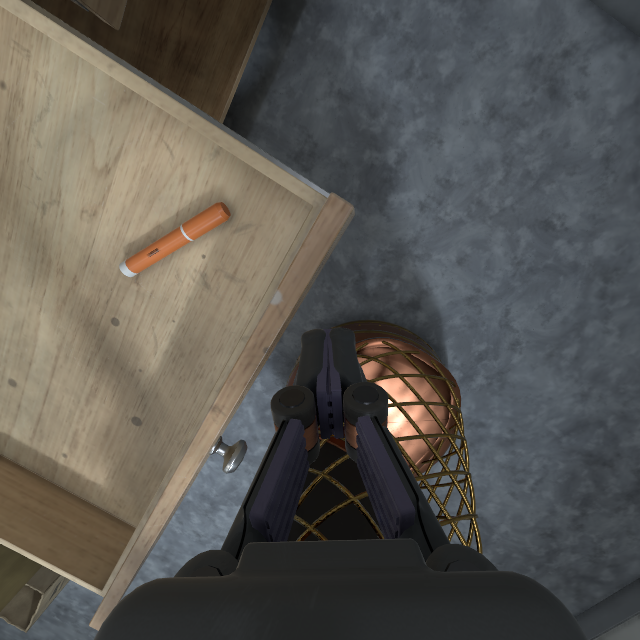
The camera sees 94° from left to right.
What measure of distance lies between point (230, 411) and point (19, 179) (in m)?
0.312

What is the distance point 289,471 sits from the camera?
0.081 metres

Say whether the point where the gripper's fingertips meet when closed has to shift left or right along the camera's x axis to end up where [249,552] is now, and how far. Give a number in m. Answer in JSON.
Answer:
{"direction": "left", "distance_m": 0.017}

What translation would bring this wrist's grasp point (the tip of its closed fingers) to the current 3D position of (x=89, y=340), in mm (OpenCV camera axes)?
(-265, 2, 202)

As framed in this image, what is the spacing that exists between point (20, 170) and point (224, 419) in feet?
1.030

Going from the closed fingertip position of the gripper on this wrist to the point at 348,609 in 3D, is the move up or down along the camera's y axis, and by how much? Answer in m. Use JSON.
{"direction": "down", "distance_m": 0.020}

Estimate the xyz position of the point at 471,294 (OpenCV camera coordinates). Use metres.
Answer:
(0.487, -0.082, 0.958)

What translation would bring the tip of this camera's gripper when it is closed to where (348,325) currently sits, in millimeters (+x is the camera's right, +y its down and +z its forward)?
(89, -3, 840)

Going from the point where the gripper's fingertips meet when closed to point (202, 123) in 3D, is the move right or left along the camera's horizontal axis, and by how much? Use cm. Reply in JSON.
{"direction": "left", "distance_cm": 7.9}

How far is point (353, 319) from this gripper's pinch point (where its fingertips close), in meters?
0.903

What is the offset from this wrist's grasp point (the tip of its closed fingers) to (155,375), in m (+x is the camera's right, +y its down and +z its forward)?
(-0.193, 0.043, 0.206)

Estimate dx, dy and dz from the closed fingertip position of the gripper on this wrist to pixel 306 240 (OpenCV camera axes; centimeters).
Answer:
(-1.2, -6.9, 4.4)

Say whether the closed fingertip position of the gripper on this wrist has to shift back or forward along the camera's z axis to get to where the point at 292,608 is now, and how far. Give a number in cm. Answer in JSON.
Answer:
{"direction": "back", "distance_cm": 9.2}

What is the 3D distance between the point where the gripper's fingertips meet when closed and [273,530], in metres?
0.071

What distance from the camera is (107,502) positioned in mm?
416

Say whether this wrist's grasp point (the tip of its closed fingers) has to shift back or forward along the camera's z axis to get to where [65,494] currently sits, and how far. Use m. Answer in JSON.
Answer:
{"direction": "forward", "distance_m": 0.279}

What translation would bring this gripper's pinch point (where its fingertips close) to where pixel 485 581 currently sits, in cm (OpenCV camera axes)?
(2.0, 1.8, -9.0)

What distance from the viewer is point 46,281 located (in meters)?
0.321

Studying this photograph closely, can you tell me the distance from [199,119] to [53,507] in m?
0.511

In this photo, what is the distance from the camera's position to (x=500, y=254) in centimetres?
91.2
